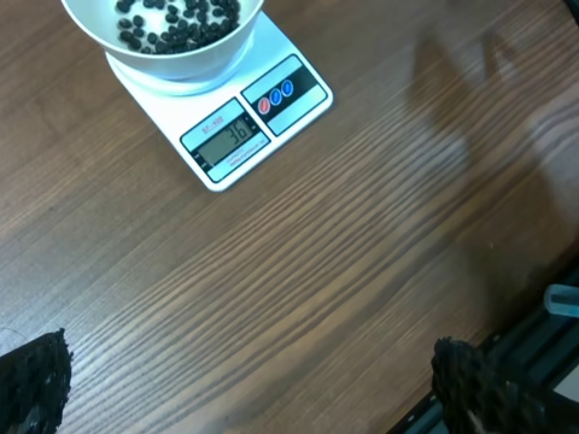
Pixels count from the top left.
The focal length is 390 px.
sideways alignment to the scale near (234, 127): left: 24 millimetres
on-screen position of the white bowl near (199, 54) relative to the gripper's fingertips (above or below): above
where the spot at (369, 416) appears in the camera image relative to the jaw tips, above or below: below
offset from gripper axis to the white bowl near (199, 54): left: 45 millimetres, up: 54 millimetres
